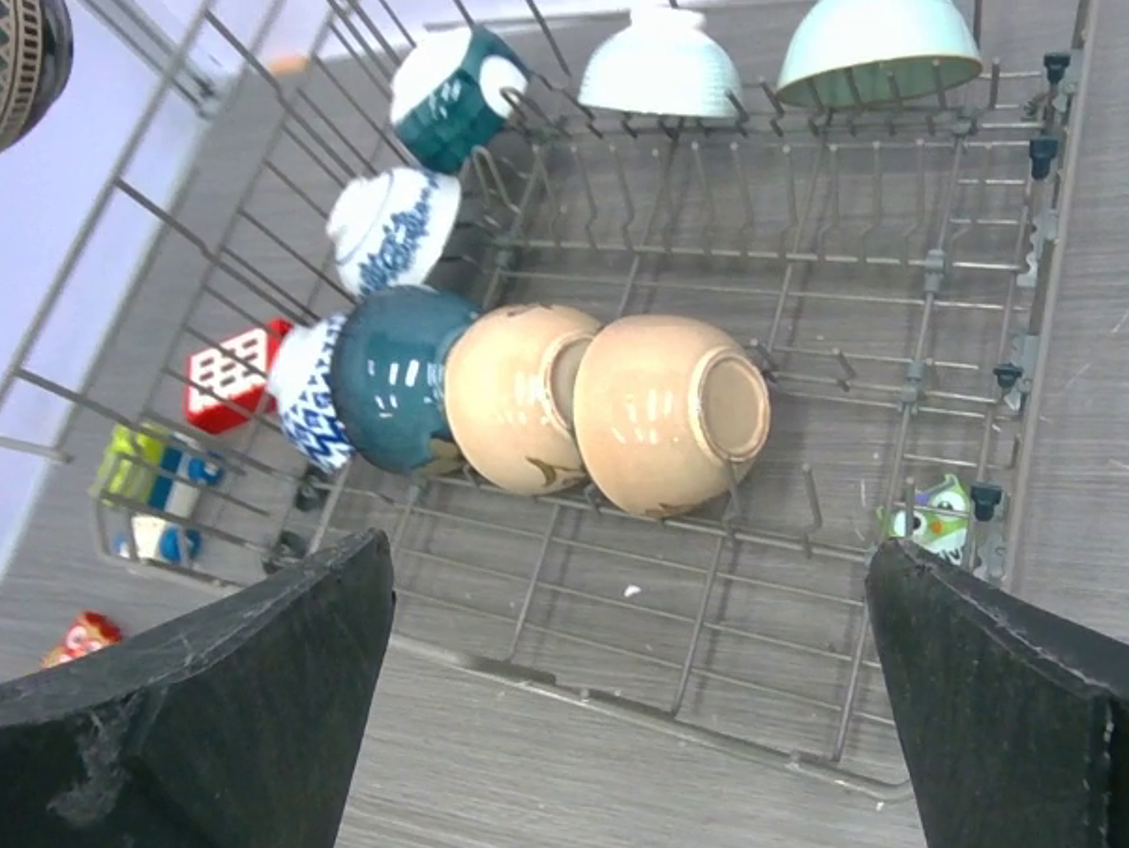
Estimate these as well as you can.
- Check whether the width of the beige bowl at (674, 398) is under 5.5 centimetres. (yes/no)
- no
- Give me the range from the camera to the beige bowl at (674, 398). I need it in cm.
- approximately 40.4 centimetres
